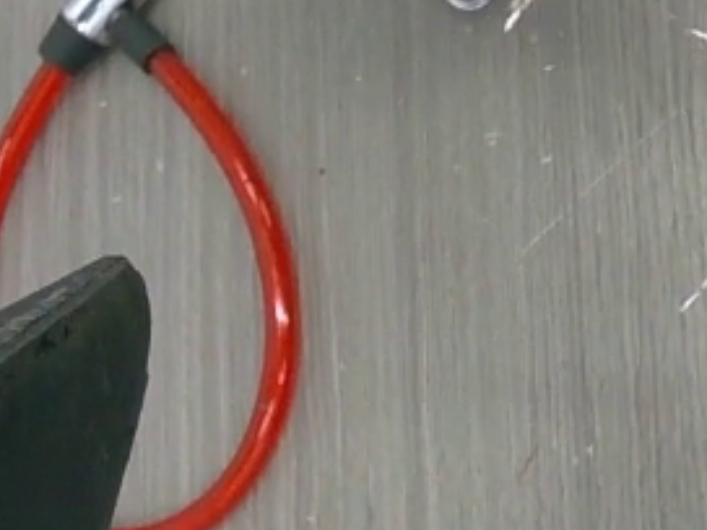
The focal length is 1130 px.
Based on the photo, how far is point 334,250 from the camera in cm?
44.5

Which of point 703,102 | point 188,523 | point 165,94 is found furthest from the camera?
point 165,94

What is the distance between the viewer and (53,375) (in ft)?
0.405

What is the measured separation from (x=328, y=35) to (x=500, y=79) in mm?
77

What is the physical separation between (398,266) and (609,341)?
8.7 centimetres

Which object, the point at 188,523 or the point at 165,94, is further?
the point at 165,94

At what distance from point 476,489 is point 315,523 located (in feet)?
0.219

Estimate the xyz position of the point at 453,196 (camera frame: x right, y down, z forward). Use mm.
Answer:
(39, -26, 424)

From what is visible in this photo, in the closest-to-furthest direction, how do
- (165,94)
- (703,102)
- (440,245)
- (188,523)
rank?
1. (703,102)
2. (440,245)
3. (188,523)
4. (165,94)

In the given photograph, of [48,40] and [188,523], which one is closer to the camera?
[188,523]

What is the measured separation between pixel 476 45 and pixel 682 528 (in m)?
0.190

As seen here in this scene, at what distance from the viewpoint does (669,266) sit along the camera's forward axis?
38.6 cm

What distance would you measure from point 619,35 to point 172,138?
19.4 centimetres

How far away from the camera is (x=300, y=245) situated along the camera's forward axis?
452 mm

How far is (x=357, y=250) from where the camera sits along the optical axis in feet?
1.446

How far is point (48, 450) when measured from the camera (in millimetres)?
122

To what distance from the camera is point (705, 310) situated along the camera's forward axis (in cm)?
38.0

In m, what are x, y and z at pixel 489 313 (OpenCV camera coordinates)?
(0.051, 0.017, 0.415)

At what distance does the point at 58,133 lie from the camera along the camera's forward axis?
1.674 ft

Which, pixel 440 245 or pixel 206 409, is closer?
pixel 440 245

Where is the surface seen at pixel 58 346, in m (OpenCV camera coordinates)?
(-0.031, 0.008, 0.124)

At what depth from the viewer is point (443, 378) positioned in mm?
422

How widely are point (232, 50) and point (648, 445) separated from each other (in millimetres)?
232
